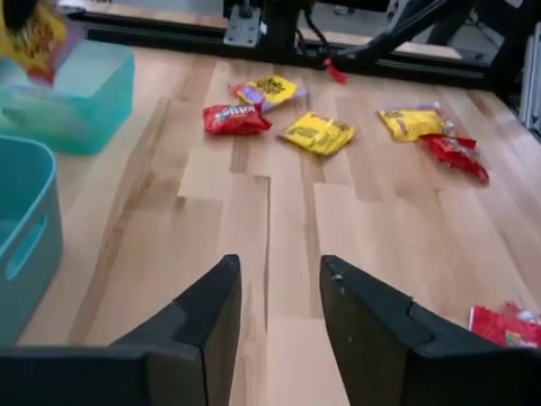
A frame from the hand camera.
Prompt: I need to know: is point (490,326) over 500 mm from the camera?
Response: Nope.

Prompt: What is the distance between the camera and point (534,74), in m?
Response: I'd say 0.542 m.

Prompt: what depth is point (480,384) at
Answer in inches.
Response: That's 1.7 in.

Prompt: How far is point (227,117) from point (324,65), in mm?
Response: They're about 243 mm apart.

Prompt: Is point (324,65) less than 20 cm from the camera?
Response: Nope.

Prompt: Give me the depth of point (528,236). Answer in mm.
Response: It's about 367 mm away.

